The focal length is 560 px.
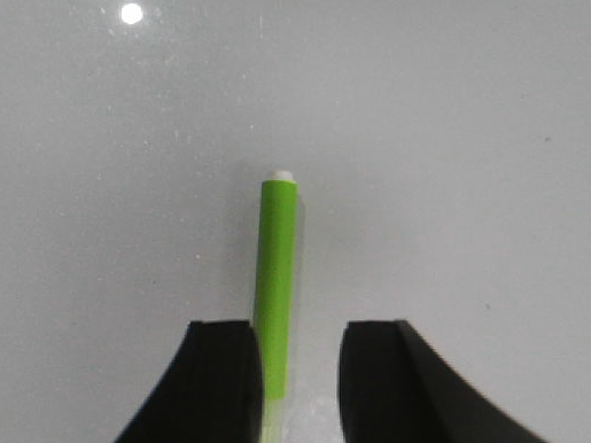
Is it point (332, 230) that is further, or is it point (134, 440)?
point (332, 230)

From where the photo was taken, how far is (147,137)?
25.7 centimetres

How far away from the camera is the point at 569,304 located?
25.4 cm

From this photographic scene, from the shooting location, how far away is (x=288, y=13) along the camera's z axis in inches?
10.53

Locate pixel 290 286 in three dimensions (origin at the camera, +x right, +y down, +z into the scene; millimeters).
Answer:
(-2, 29, 250)

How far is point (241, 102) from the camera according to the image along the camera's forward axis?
261 millimetres

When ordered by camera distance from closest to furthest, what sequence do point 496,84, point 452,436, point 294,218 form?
point 452,436
point 294,218
point 496,84

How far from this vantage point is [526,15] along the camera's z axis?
0.27 metres

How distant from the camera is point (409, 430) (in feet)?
0.27

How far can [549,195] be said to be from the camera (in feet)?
0.85

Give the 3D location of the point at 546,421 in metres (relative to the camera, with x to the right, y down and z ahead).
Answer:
(0.108, 0.086, 0.248)

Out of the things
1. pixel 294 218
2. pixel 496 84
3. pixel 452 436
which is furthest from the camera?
pixel 496 84

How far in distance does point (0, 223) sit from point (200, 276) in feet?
0.30

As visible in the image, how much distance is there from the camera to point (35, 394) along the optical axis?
24.1cm

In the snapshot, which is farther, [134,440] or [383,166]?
[383,166]

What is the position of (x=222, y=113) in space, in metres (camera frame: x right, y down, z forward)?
(-0.034, -0.050, 0.260)

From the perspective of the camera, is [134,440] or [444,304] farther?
[444,304]

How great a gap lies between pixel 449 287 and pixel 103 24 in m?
0.20

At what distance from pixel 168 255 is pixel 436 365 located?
176 mm

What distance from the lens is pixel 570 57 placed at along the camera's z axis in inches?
10.61

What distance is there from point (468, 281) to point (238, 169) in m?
0.12

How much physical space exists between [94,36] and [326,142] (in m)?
0.12

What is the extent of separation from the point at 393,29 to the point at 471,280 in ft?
0.40
